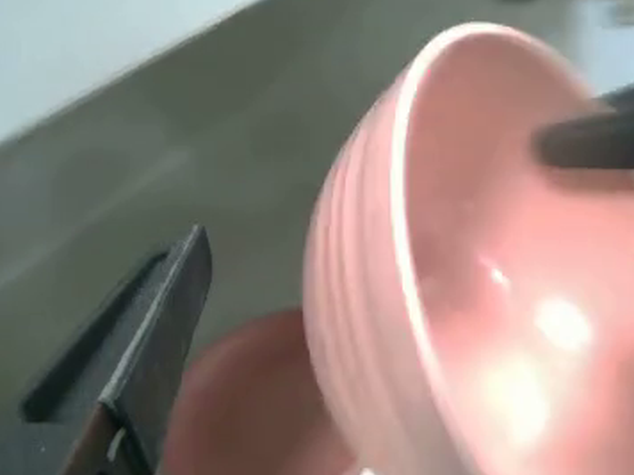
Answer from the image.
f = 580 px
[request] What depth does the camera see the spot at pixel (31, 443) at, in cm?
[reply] ~7.8 cm
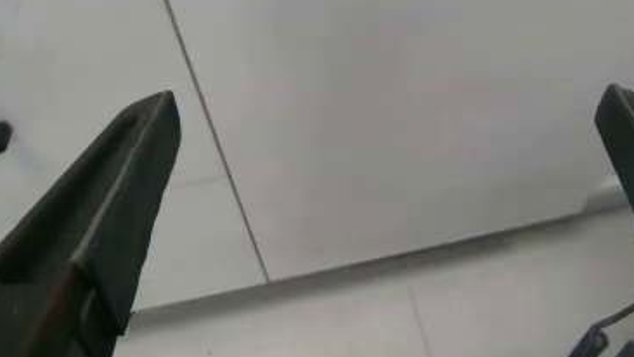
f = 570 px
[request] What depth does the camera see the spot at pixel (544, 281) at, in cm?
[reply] ~72.1 cm
